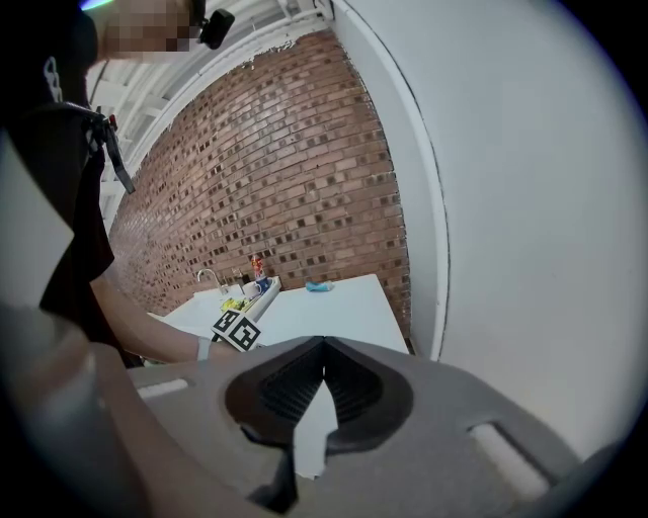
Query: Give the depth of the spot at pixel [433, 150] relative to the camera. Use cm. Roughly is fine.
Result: Around 33cm.
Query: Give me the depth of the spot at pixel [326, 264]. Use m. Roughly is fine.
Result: Close to 0.95m.
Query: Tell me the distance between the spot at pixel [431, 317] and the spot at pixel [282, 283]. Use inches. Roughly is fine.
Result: It's about 36in.
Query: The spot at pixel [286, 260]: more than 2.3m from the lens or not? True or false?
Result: False
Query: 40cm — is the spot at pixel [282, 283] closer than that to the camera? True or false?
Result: False
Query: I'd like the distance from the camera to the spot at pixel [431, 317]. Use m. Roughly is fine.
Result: 0.61m or so.
